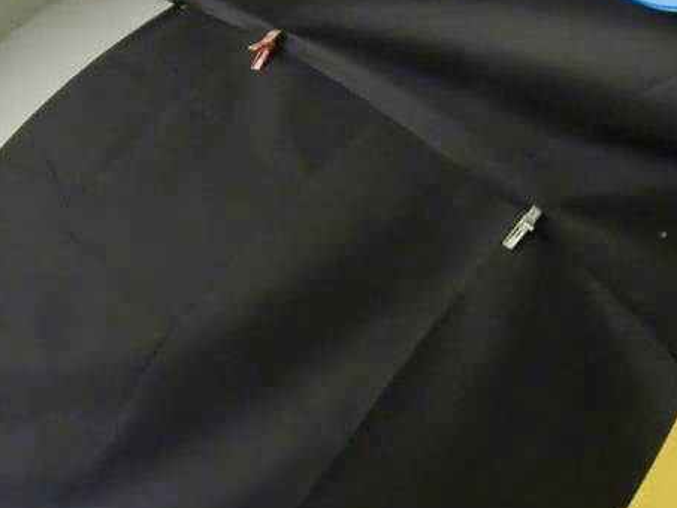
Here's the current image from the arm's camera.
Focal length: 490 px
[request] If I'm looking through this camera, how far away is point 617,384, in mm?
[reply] 868
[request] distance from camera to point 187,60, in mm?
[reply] 1094
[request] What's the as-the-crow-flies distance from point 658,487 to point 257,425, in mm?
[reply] 683
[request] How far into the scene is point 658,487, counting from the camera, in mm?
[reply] 440
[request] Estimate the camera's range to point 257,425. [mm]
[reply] 847
